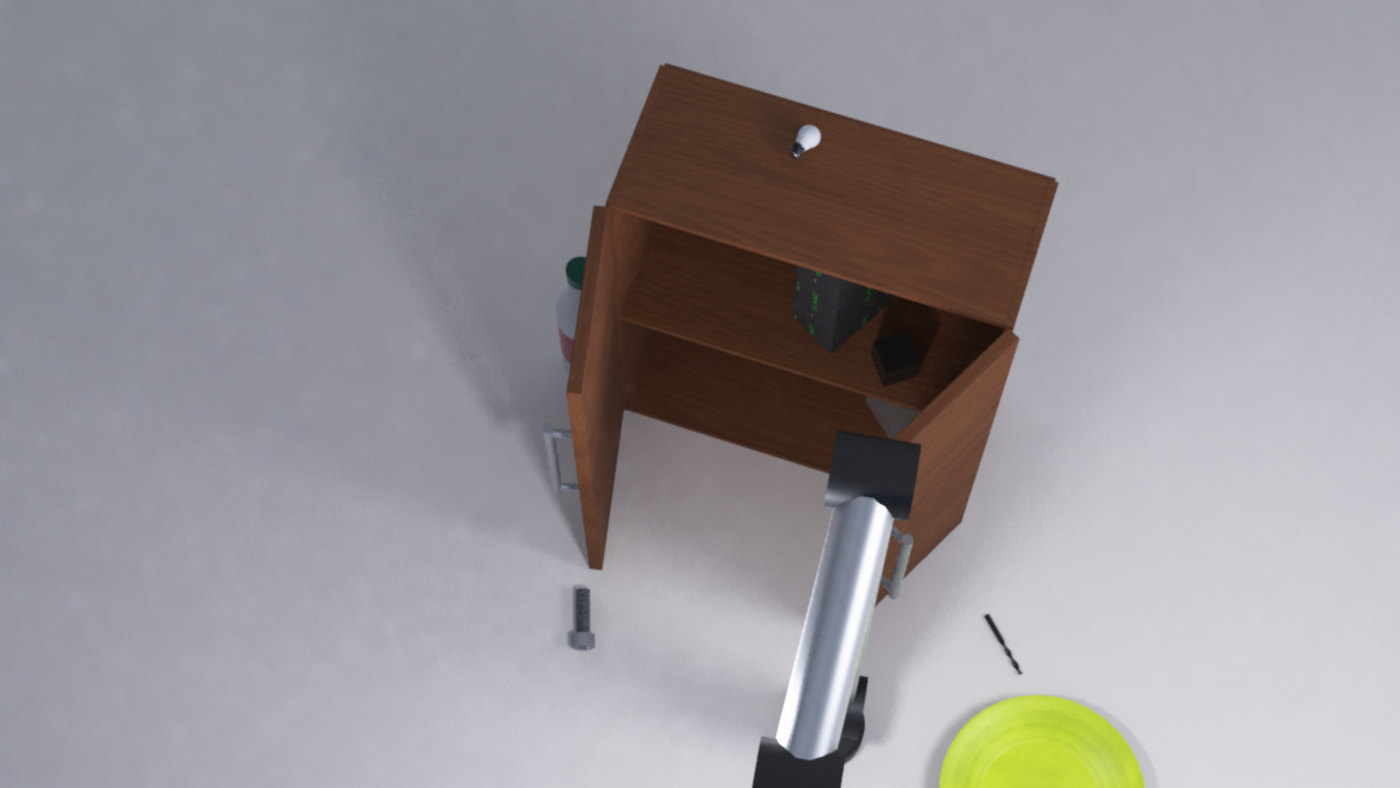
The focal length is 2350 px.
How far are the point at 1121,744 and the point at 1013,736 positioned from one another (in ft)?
0.36

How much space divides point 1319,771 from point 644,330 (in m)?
0.85

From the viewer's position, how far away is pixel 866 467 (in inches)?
73.91

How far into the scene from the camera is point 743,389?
8.505ft

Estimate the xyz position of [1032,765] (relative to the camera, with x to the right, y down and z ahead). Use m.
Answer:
(0.345, 0.385, 2.436)

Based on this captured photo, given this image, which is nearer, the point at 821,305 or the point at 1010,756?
the point at 821,305

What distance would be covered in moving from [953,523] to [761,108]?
566mm

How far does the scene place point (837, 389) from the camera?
259.2cm

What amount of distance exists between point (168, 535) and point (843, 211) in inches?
34.32

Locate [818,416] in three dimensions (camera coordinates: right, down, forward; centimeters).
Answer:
(13.0, 2.5, 258.0)

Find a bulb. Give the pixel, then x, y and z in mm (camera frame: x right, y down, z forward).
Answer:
(804, 141), at (95, -230, 2138)

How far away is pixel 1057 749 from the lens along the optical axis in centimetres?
244.2

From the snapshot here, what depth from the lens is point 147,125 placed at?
2725mm

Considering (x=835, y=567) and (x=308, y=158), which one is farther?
(x=308, y=158)

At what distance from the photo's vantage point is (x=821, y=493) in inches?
100.55

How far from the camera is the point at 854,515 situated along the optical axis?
188.1cm

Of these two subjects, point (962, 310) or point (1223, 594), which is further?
point (1223, 594)

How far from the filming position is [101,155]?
2710 millimetres
